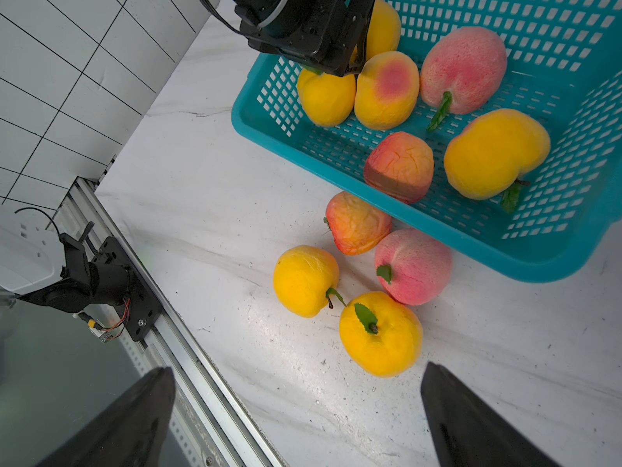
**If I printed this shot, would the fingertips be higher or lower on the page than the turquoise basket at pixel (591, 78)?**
Lower

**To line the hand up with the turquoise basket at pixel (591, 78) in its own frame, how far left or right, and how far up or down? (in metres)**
0.298 metres right; 0.100 metres up

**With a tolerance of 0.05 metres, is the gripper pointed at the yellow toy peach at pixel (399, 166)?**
No

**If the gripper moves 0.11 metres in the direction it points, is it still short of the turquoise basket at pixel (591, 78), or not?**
Yes

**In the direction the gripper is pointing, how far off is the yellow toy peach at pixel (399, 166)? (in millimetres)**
~211 millimetres

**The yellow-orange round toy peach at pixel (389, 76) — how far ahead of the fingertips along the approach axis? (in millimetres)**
~272 millimetres

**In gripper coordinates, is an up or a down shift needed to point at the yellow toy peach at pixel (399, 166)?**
Up

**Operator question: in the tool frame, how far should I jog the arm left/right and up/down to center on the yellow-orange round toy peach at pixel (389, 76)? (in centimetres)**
10.2 centimetres right; 10.4 centimetres up

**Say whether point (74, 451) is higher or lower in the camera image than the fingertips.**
Lower

